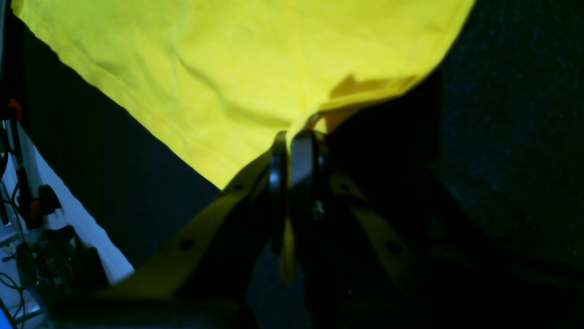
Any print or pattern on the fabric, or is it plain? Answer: It looks plain, a solid yellow with just a few soft creases and shadows.
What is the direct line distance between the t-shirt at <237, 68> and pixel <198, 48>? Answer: The distance from the t-shirt at <237, 68> to pixel <198, 48> is 2.9 cm.
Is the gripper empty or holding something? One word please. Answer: Holding
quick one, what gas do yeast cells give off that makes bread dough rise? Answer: Carbon dioxide
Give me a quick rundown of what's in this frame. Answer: A dark gripper at the bottom centre is pinching part of a bright yellow cloth, which spreads out across the top of the view. The surface underneath is very dark. On the left edge there's a pale strip with some dark equipment and cables next to it.
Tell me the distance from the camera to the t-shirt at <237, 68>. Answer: Looking through the camera, the t-shirt at <237, 68> is about 14.4 cm away.
